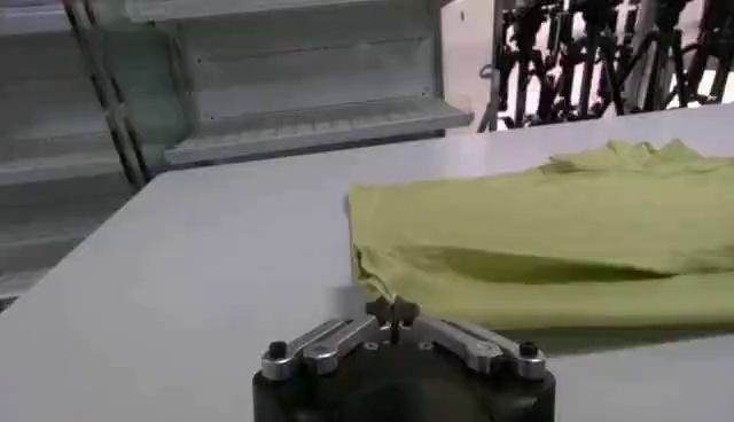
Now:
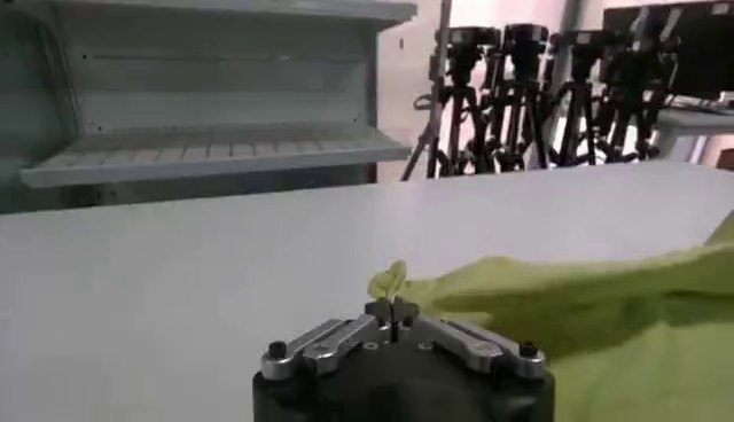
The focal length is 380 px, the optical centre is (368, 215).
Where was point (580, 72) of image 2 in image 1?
[666, 20]
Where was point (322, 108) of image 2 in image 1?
[393, 85]
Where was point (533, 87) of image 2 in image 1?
[608, 42]
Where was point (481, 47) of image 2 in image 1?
[546, 8]
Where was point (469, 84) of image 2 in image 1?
[535, 47]
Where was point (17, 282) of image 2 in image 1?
[187, 204]
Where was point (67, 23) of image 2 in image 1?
[187, 35]
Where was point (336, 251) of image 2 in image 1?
[390, 182]
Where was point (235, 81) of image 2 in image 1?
[315, 68]
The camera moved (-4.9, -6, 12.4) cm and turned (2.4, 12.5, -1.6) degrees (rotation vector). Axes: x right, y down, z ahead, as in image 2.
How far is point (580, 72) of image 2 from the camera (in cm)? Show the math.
In image 1: (666, 20)
Lens distortion: small
With the camera's turn undone = (666, 20) rotated by (-2.4, -12.5, 1.6) degrees = (550, 69)
Parallax in x = 550 − 580 = -30 px
Pixels from centre = 550 − 368 = 182 px
Depth = (focal length × move right − pixels from centre × move ahead) / parallax = (380 × (-4.9) − 182 × 12.4) / (-30) = (-1862 − 2256.8) / (-30) = -4118.8 / (-30) = 137.3 cm
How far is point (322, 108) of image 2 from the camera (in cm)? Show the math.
In image 1: (393, 85)
Lens distortion: small
With the camera's turn undone = (393, 85) rotated by (-2.4, -12.5, 1.6) degrees = (313, 101)
Parallax in x = 313 − 322 = -9 px, too small to triangulate
Depth ≈ 130.9 cm
